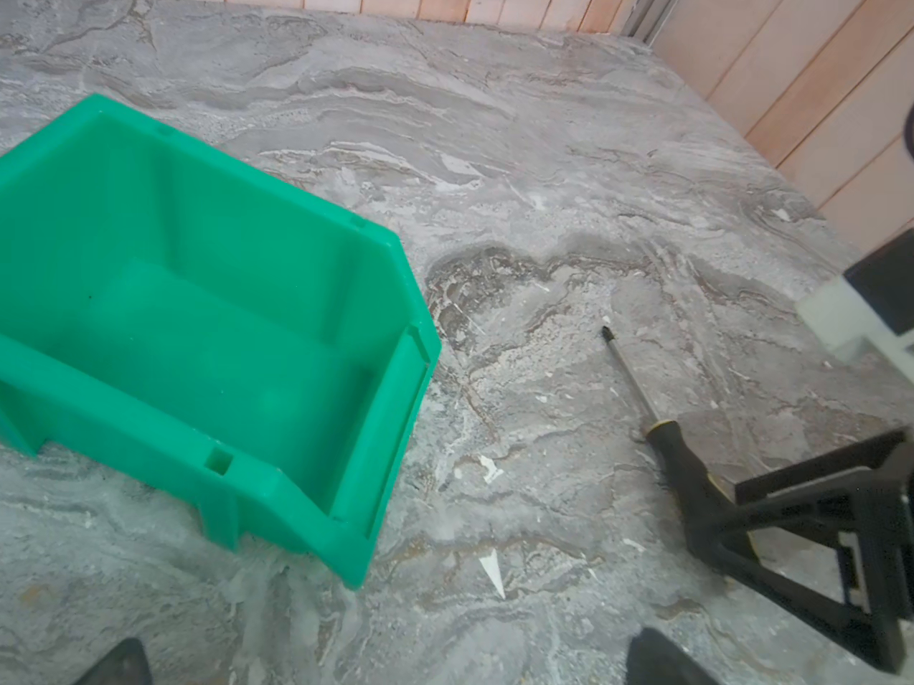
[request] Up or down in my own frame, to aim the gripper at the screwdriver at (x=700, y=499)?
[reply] Move down.
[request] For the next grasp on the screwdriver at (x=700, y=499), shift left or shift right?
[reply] Right.
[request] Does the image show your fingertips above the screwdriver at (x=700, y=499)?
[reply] No.
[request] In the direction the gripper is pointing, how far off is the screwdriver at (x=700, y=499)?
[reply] That'd be 13.8 cm.
